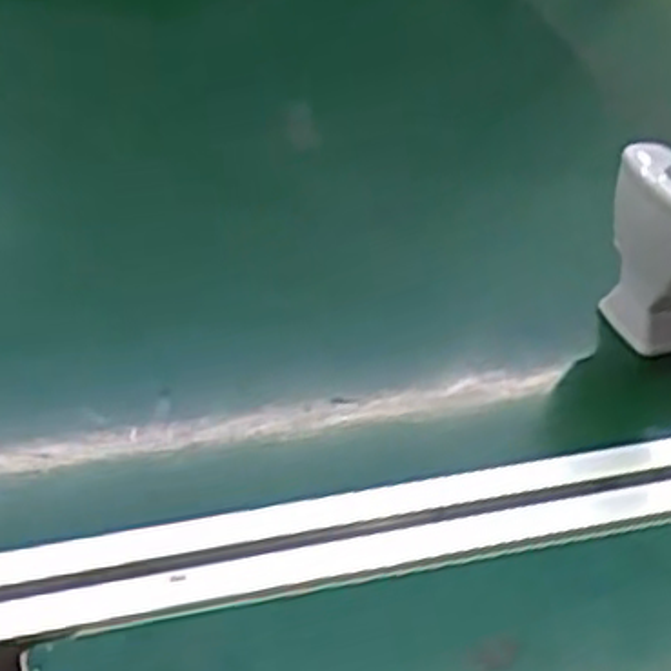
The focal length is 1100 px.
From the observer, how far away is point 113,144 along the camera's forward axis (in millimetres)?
813

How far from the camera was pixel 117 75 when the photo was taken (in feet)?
2.54

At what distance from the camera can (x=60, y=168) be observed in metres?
0.82

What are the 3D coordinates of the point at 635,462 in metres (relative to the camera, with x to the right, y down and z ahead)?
(0.136, 0.058, 0.497)

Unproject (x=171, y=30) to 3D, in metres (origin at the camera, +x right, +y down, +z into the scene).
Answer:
(-0.117, -0.218, 0.785)

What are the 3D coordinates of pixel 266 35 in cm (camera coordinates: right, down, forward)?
(-5.4, -23.2, 85.2)

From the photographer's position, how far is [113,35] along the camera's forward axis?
744 millimetres

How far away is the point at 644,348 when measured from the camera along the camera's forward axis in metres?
0.55

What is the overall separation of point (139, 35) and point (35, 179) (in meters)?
0.14

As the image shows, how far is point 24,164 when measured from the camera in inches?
31.49

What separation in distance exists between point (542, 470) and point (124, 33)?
44.6cm

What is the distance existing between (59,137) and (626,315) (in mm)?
449

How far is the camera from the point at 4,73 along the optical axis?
731 millimetres

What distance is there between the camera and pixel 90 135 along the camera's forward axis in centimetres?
79.9

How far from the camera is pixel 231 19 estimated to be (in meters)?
0.81
